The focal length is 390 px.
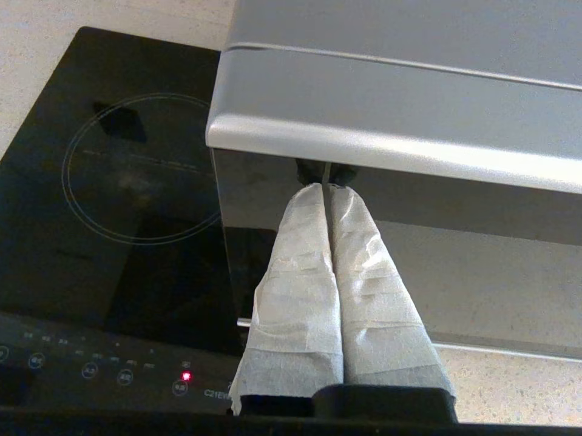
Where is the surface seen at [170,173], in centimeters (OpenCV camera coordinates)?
(-11.3, -4.2, 36.4)

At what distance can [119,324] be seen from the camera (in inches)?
12.21

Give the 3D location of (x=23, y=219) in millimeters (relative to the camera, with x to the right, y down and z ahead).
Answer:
(-236, 2, 340)

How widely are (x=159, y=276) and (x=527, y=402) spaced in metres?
0.334

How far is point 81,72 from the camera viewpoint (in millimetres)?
406

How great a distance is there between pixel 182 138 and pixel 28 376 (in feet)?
0.777

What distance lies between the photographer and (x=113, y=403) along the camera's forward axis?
29.2 centimetres

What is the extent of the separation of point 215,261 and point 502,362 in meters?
0.268

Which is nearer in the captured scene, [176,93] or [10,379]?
[10,379]

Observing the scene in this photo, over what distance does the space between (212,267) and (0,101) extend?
0.285 metres

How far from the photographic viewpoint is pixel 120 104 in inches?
15.44

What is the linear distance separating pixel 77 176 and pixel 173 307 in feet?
0.512

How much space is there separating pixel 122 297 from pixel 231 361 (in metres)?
0.104

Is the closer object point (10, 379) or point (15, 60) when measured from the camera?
point (10, 379)

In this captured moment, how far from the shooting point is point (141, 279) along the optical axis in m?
0.325

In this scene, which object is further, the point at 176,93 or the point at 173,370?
the point at 176,93

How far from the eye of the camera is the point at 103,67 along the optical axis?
1.347 feet

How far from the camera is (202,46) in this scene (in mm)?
428

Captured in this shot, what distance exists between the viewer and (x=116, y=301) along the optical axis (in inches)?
12.48

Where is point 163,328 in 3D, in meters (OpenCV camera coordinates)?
(-0.102, 0.089, 0.311)

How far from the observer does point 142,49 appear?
42.3 cm
